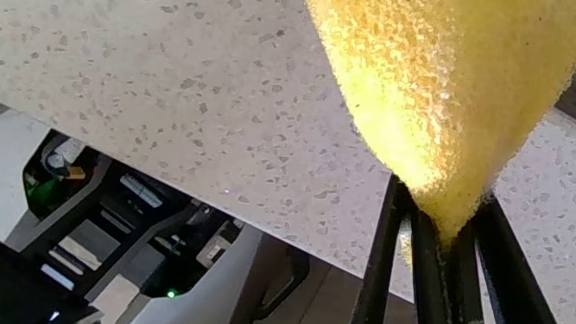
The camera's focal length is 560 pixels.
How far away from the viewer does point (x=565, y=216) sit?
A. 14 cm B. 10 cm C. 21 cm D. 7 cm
C
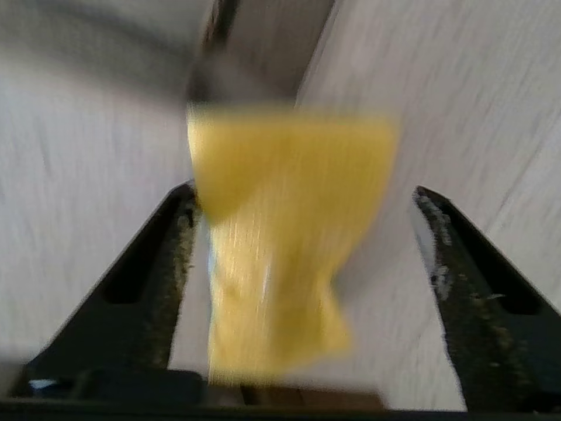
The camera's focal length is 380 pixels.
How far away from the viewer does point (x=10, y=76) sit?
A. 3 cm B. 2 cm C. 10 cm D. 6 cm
C
